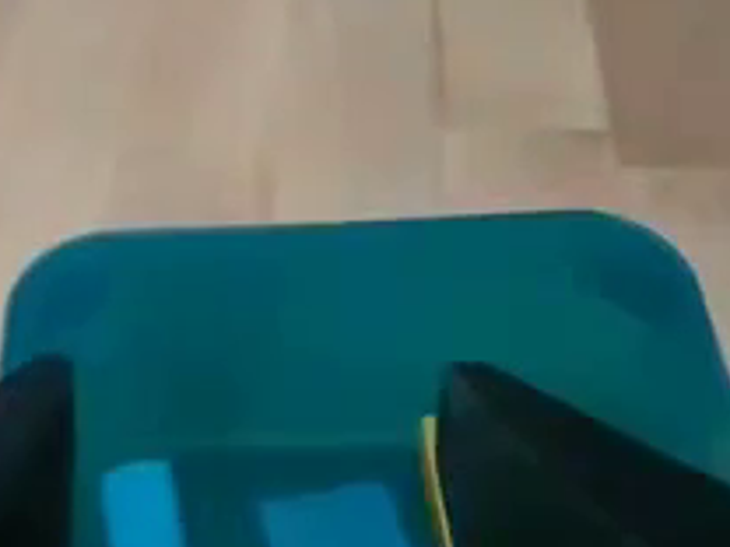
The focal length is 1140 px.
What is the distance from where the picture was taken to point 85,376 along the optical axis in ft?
0.761

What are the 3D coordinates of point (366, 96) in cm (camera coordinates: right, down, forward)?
(-0.1, -5.4, 35.1)

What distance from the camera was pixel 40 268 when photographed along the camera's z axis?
21.6 cm

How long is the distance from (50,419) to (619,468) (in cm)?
4.3

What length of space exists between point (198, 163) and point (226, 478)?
108mm

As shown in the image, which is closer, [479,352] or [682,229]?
[479,352]

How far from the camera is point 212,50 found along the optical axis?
365 mm

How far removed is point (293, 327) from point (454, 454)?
137mm

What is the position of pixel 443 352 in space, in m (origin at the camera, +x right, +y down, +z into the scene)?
(0.015, 0.016, 0.248)

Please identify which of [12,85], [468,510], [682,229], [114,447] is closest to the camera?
[468,510]

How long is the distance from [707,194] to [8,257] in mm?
189

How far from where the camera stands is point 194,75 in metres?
0.357

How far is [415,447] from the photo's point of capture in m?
0.266

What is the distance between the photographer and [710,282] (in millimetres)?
305

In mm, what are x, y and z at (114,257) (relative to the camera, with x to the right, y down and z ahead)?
(-50, -3, 223)

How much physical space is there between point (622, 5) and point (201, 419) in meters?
0.205

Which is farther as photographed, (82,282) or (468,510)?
(82,282)

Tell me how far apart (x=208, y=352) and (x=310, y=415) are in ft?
0.101

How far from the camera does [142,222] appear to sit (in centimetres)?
31.6

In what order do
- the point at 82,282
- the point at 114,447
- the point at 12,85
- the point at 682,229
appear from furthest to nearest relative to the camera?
the point at 12,85, the point at 682,229, the point at 114,447, the point at 82,282

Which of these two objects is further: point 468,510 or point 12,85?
point 12,85

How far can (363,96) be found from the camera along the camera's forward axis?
0.351 meters

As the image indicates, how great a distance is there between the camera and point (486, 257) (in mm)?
231
